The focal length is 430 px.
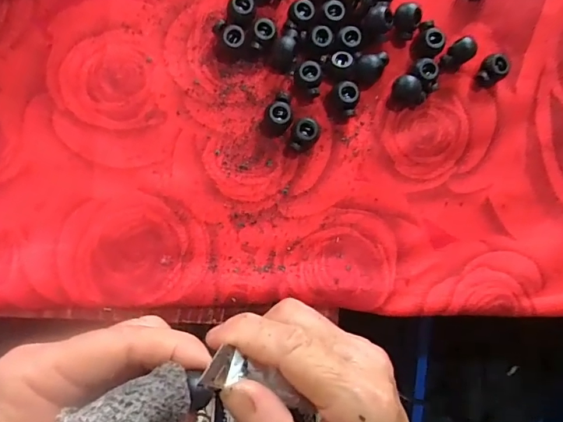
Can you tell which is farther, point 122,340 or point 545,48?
point 545,48

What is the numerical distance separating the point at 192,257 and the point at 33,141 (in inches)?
3.86

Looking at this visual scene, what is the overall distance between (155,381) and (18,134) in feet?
0.463

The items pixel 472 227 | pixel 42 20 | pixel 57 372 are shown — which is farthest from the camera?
pixel 472 227

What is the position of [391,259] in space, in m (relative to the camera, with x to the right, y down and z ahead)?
(0.061, 0.027, 0.242)

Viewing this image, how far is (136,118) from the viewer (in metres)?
0.227

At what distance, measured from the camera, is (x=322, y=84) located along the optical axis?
0.781 feet

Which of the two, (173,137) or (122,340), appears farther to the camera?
(173,137)

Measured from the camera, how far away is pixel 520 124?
0.841 feet

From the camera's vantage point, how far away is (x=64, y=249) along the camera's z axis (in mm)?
215

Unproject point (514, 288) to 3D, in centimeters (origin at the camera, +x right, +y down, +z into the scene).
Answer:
(13.1, 4.4, 24.4)

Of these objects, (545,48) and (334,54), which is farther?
(545,48)

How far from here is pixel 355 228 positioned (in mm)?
242

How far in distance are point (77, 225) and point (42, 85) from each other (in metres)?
0.073

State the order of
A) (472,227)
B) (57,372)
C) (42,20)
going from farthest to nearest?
(472,227) → (42,20) → (57,372)

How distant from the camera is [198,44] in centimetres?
23.7

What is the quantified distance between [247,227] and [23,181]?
0.114m

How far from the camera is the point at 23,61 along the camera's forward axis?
219mm

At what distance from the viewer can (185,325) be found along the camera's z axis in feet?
0.776

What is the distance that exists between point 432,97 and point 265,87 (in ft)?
0.318

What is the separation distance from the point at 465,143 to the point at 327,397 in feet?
0.534

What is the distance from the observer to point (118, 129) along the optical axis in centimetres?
22.5

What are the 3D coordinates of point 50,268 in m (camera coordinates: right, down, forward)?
(-0.113, 0.028, 0.212)
